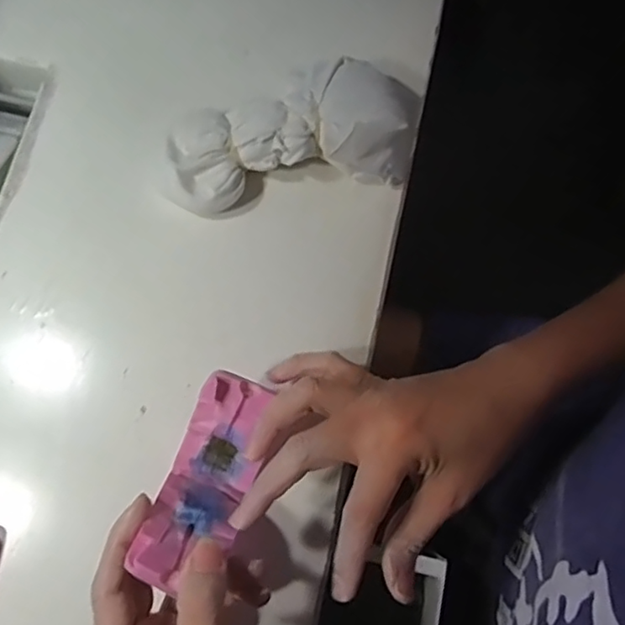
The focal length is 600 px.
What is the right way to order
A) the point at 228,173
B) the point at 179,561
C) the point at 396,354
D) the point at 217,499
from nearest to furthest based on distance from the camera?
the point at 179,561 → the point at 217,499 → the point at 228,173 → the point at 396,354

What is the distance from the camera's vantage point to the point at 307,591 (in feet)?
1.127

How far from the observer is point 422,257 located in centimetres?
109.7

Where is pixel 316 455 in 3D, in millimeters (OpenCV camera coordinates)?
(2, 72, 299)

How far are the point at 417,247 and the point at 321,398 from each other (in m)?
0.834

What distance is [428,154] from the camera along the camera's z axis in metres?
1.086

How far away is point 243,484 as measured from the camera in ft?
1.113

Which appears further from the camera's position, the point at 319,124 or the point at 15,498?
the point at 15,498

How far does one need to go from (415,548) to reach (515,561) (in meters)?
0.120

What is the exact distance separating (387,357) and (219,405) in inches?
8.85

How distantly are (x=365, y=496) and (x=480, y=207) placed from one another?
2.886 ft

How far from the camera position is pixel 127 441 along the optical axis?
2.933 feet

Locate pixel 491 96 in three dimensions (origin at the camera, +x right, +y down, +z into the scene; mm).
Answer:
(314, -380, 1048)

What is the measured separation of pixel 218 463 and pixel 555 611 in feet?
0.610

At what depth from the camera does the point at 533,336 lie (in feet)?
1.098

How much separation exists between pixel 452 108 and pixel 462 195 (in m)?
0.155

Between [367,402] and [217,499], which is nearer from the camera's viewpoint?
[367,402]

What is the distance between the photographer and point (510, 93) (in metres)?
1.031

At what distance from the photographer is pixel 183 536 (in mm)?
298

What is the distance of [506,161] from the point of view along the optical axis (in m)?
1.051

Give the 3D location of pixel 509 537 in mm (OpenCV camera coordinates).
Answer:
(145, 165, 437)

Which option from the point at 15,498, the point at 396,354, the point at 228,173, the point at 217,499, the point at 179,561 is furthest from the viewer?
the point at 15,498

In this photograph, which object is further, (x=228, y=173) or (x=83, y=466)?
(x=83, y=466)
